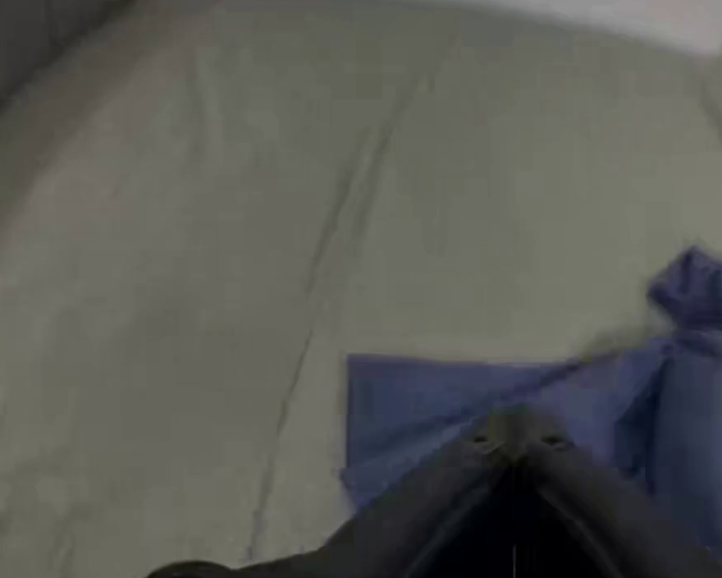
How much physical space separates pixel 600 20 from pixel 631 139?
482 millimetres

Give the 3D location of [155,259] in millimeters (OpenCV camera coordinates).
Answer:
(-187, -19, 406)

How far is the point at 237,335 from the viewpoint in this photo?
1.188ft

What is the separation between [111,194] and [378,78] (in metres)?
0.382

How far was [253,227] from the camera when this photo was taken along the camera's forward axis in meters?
0.431

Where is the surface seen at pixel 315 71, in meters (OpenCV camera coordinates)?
(-0.078, -0.299, 0.620)

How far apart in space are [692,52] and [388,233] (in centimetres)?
96.5

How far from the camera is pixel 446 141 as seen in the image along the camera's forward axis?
0.517 meters

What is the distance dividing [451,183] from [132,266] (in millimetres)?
323

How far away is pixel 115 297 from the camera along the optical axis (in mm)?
380

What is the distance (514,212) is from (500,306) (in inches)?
4.80

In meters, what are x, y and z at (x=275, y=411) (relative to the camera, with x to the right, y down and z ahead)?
(-0.063, 0.085, 0.325)

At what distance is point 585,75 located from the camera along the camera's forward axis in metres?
0.653

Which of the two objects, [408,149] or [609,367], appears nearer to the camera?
[609,367]

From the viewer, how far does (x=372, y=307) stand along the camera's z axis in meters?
0.376

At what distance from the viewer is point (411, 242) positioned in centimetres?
41.9

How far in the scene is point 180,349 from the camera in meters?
0.353

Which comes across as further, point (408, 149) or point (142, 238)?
point (408, 149)

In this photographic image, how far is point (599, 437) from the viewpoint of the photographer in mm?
283

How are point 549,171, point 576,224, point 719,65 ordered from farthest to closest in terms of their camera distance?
point 719,65 > point 549,171 > point 576,224

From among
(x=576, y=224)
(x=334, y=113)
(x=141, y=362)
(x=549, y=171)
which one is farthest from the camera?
(x=334, y=113)

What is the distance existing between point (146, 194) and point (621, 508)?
49.1 cm

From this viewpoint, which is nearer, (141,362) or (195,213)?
(141,362)
